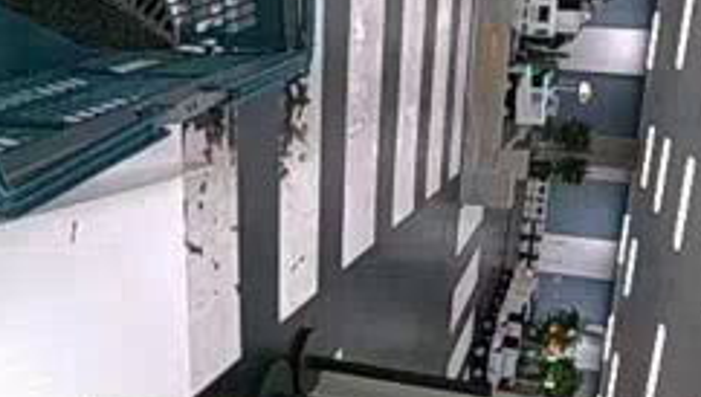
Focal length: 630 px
closer: the spot at x=320, y=192 or the spot at x=204, y=53 ... the spot at x=204, y=53
the spot at x=632, y=143 z distance from camera ... 13.04 m
viewer distance to the spot at x=44, y=36 ... 0.45 m
the spot at x=215, y=239 distance from viewpoint ... 2.13 m
the spot at x=44, y=36 / the spot at x=464, y=244 distance ... 7.19 m
